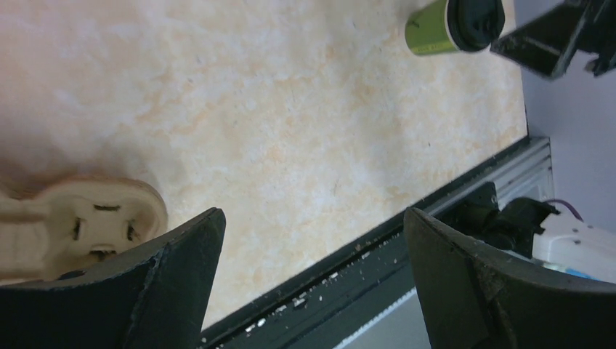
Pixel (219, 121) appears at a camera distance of 377 mm.
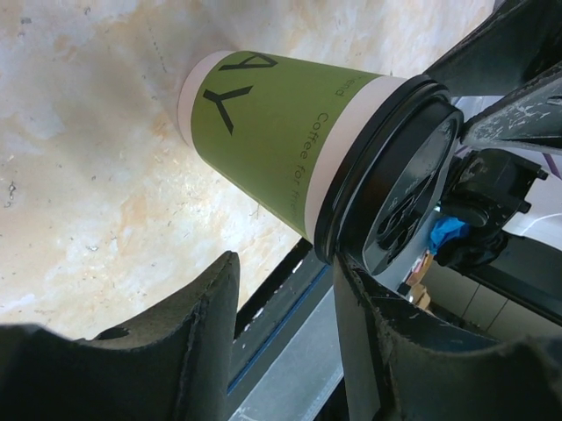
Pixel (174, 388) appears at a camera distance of 63 mm.
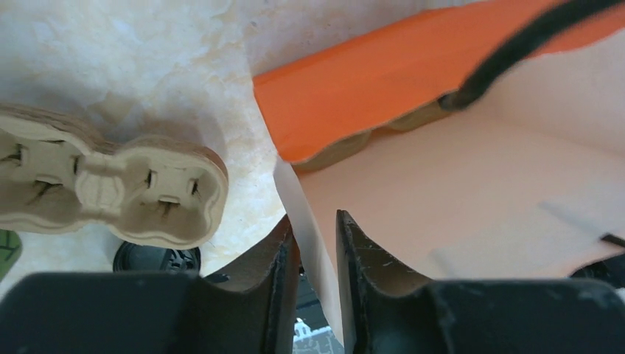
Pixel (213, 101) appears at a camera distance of 338 mm.
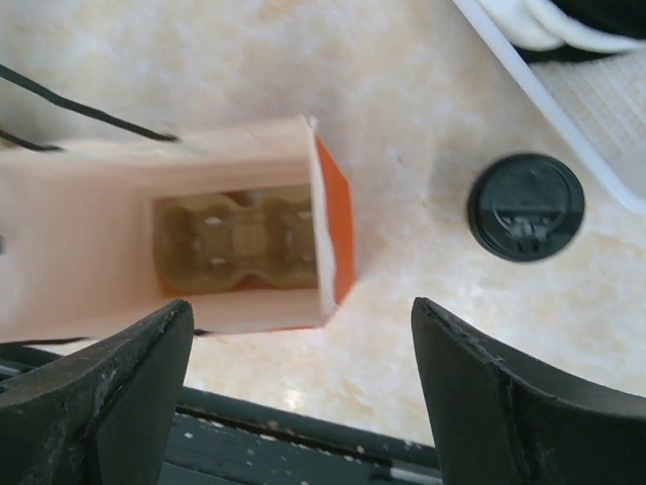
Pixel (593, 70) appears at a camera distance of 442 mm.
